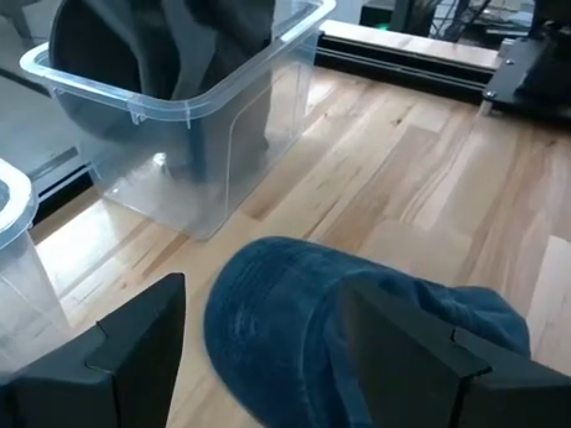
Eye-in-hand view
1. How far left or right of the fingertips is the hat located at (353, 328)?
right 1.9 cm
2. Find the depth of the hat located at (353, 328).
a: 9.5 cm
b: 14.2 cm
a
